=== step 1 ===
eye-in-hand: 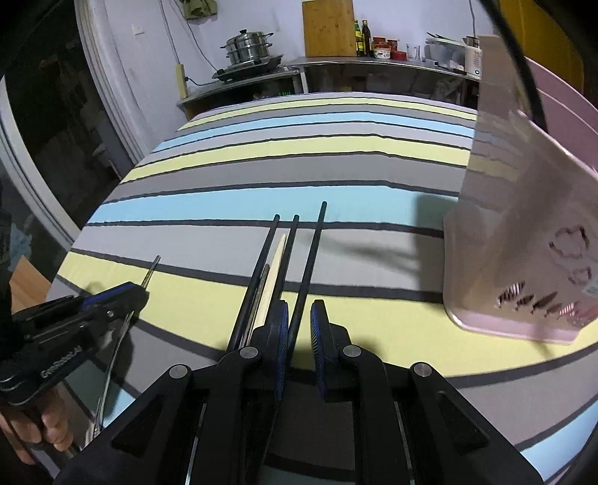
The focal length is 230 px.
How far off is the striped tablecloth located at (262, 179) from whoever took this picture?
22.0 cm
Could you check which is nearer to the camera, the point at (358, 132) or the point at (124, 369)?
The point at (124, 369)
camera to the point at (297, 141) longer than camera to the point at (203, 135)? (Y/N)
N
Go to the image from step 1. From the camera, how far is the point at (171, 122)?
102.7 cm
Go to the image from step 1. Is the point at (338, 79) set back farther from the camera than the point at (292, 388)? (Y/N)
Y
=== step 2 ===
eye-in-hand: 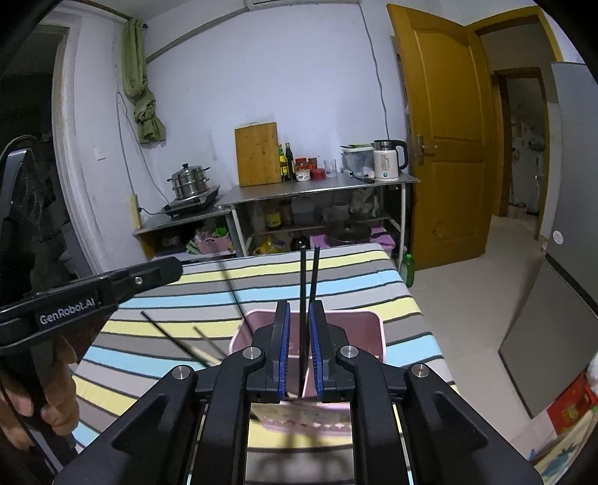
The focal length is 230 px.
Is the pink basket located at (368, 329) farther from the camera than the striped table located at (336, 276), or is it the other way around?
The striped table
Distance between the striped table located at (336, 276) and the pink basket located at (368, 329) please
30.1 cm
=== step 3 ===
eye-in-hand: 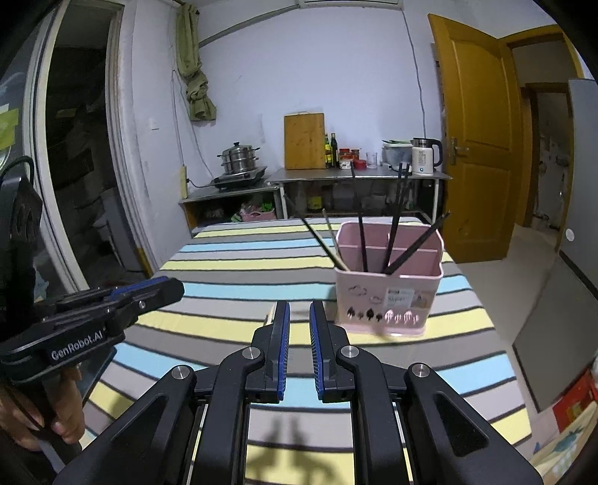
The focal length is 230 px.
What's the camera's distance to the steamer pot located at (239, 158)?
144.0 cm
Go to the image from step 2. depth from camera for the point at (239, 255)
138.1 cm
